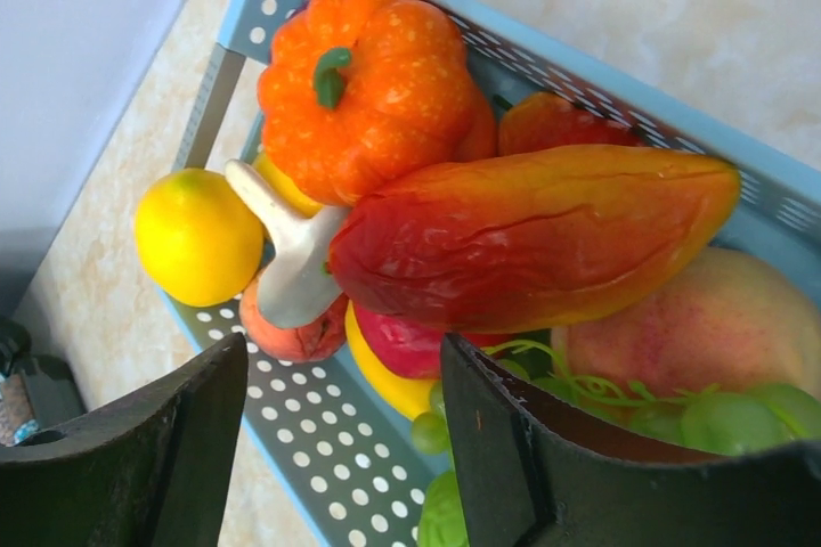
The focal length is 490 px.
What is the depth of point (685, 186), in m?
0.123
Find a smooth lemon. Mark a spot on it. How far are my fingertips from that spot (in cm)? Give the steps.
Where the fingertips would meet: at (343, 345), depth ≈ 14.9 cm
Smooth lemon: at (197, 225), depth ≈ 24.0 cm
Ahead = object depth - fingertip depth = 24.0 - 14.9 = 9.1 cm
Right of the fingertips ≈ -7.4 cm
Down from the fingertips ≈ -4.6 cm
Total distance = sqrt(ahead^2 + right^2 + down^2) = sqrt(9.1^2 + (-7.4)^2 + (-4.6)^2) = 12.6 cm
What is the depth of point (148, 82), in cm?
46.1
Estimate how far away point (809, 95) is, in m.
0.170
